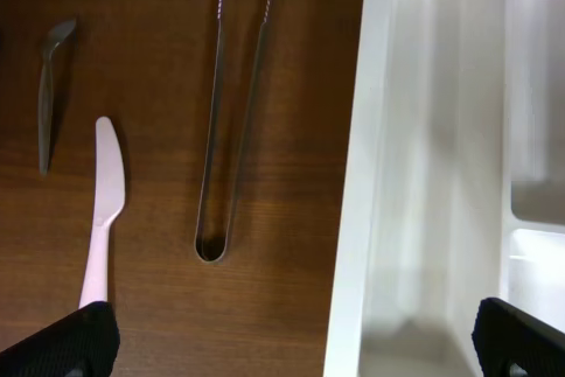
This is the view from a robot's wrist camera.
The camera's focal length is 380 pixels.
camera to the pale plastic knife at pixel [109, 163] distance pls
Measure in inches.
approximately 10.9 inches

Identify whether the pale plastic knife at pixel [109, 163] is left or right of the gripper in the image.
left

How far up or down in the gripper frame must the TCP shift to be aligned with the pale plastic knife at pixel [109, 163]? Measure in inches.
1.4 inches down

